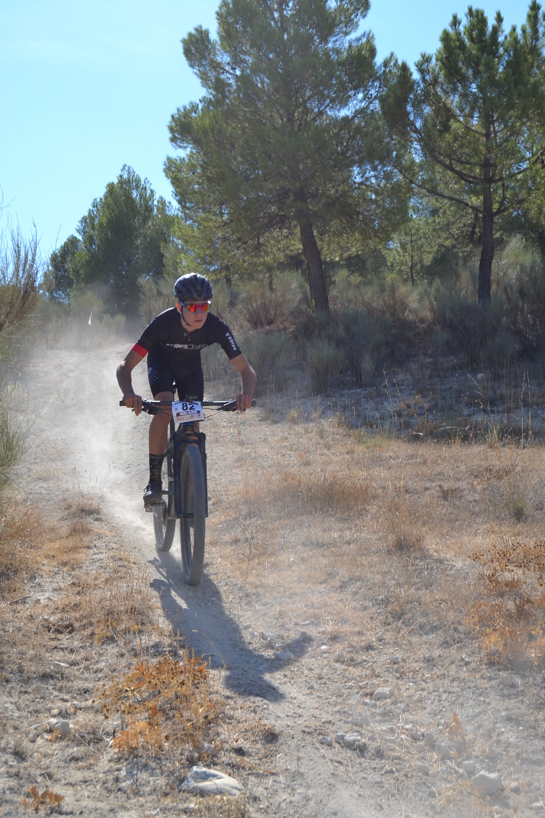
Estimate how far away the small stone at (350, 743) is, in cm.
278.3
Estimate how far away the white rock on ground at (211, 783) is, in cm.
234.8
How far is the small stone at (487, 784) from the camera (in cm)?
243.8
